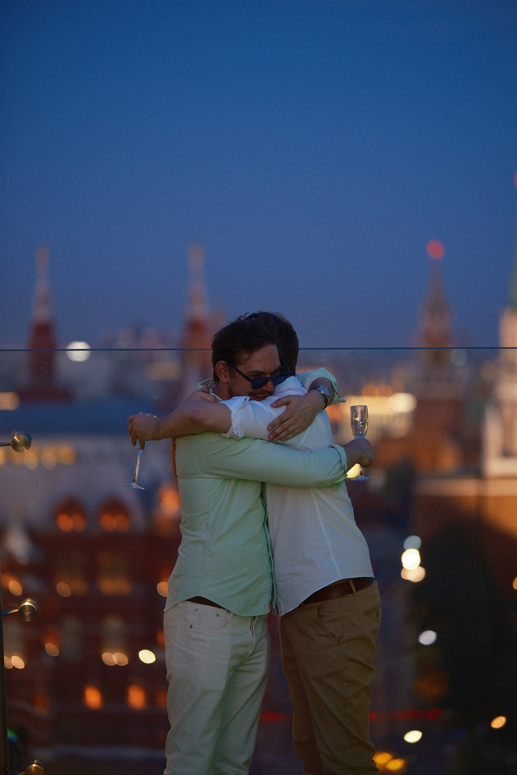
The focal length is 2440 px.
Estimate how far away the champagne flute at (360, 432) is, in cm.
685.0
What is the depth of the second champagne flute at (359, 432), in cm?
685.0
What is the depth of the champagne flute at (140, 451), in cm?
682.0
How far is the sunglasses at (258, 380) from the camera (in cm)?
690.7
